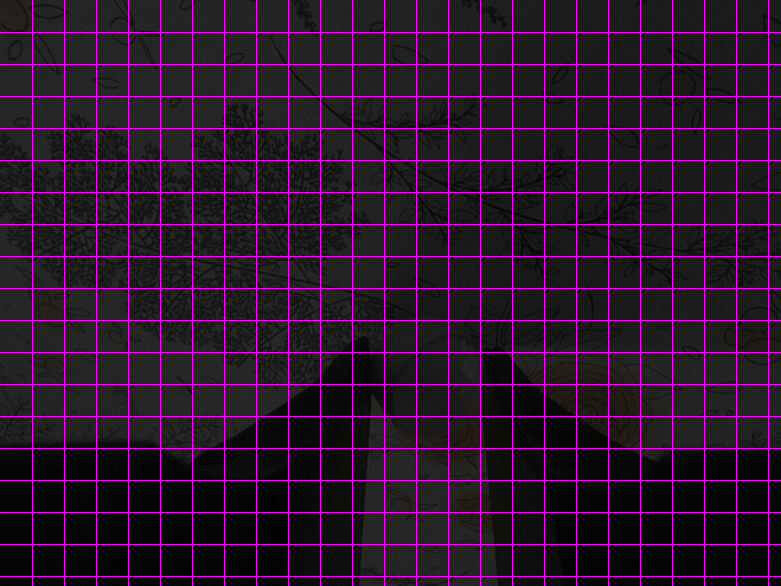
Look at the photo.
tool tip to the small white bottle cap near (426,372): 8 millimetres.
